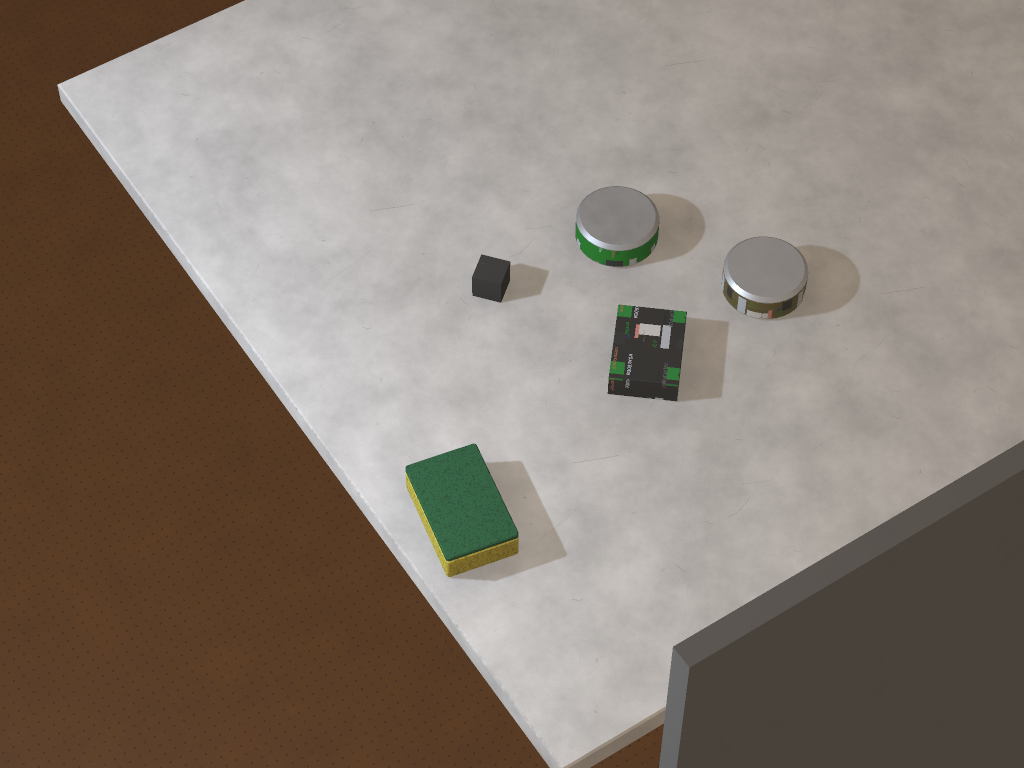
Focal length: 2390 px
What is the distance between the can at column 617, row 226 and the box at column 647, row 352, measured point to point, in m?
0.16
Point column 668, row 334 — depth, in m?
2.35
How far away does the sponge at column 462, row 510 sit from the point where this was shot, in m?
2.22
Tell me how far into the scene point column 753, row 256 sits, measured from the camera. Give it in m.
2.40
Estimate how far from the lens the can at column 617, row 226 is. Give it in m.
2.42
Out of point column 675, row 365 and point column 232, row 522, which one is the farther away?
point column 232, row 522
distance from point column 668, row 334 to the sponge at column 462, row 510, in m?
0.29
